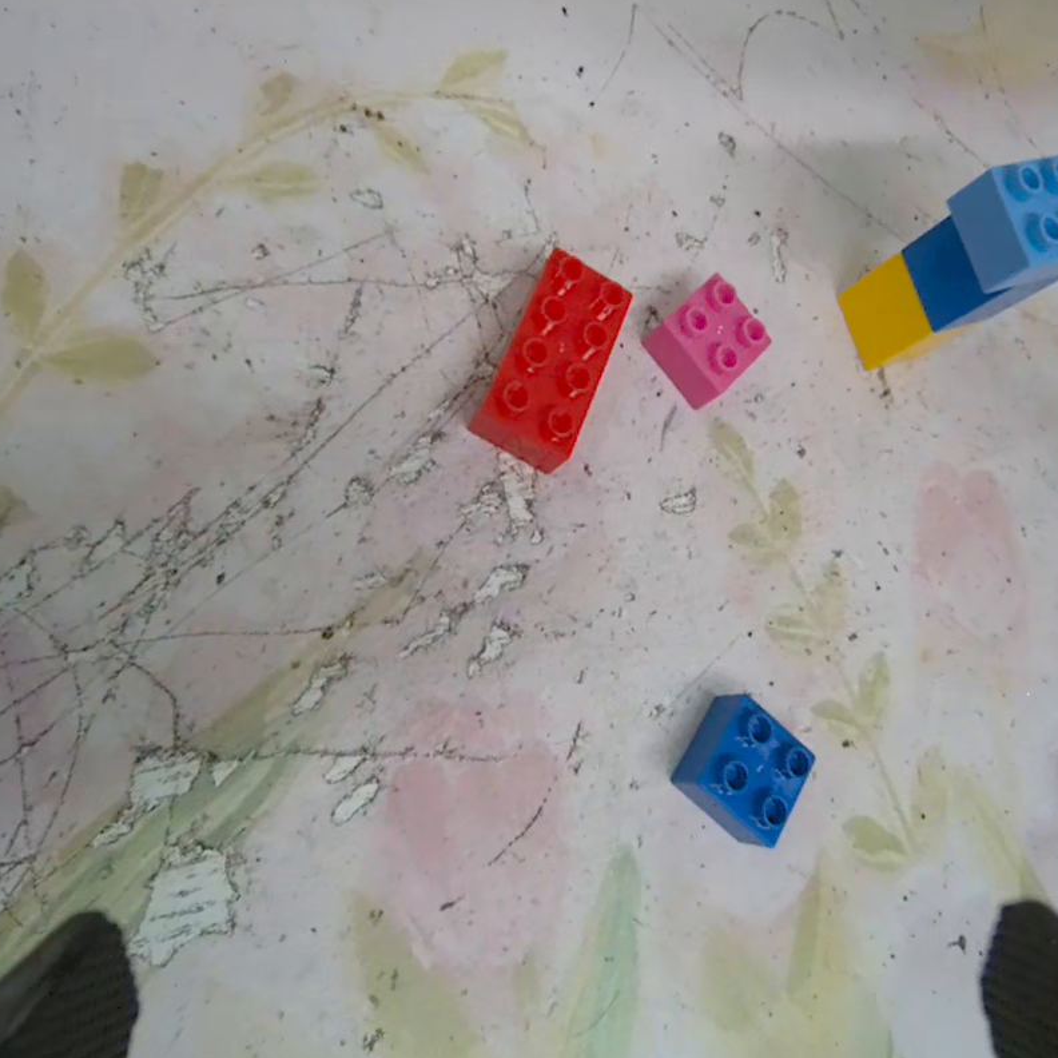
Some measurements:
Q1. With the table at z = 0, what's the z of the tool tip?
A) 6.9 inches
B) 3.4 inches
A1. A) 6.9 inches

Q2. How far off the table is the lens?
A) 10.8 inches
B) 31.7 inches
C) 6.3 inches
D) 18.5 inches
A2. A) 10.8 inches

